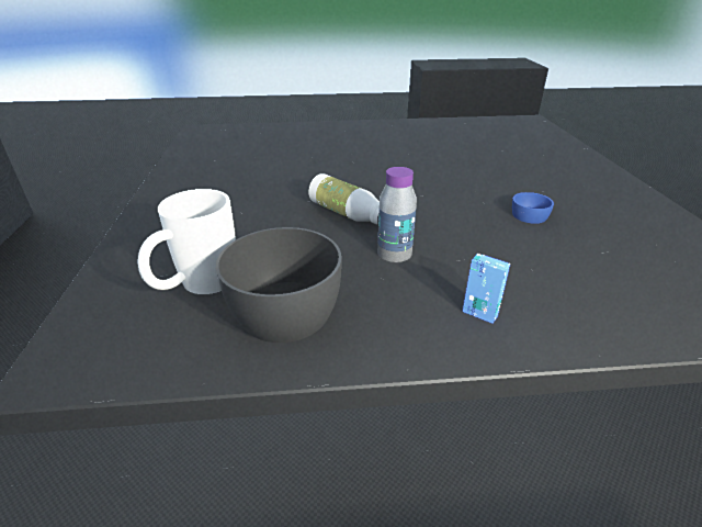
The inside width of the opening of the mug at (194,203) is 6.5 centimeters.
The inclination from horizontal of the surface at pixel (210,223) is 90°.
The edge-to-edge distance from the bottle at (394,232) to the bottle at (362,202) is 2.8 centimeters.
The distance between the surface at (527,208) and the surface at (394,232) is 21.3 centimeters.
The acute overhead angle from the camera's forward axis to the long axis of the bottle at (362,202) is 47°.
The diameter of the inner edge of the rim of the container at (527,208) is 4.9 centimeters.
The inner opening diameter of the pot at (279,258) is 11.3 centimeters.
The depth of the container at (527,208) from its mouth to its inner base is 2.0 centimeters.
